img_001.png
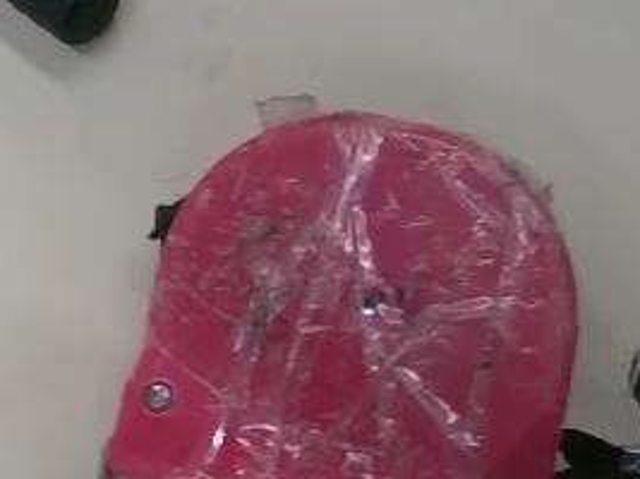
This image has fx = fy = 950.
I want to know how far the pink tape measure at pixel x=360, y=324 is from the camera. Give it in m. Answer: 0.128 m from the camera.
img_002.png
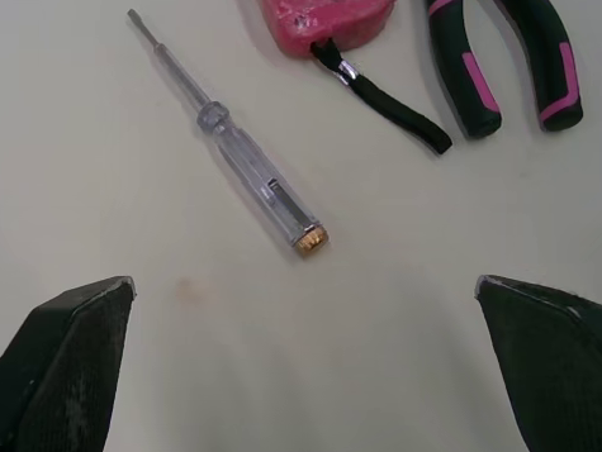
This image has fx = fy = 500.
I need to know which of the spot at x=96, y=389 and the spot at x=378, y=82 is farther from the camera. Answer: The farther one is the spot at x=378, y=82.
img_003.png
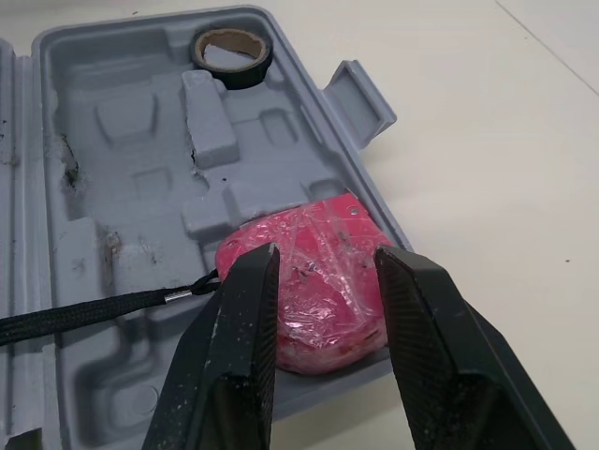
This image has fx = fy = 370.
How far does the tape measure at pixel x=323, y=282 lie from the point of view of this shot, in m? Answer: That's 0.118 m.
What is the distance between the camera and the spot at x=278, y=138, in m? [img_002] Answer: The spot at x=278, y=138 sits about 0.205 m away.
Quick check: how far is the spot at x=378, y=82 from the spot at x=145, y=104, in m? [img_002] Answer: My estimate is 0.099 m.
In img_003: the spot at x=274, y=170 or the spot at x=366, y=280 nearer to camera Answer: The spot at x=366, y=280, it seems.
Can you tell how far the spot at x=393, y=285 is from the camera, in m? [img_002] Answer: 0.185 m or so.
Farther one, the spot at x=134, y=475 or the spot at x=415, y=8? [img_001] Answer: I think the spot at x=415, y=8.
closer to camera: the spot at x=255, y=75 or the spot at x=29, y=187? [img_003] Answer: Pretty sure it's the spot at x=29, y=187.
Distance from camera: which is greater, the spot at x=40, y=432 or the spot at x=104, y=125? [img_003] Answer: The spot at x=104, y=125 is more distant.
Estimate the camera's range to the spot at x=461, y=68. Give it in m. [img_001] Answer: Depth: 0.158 m.
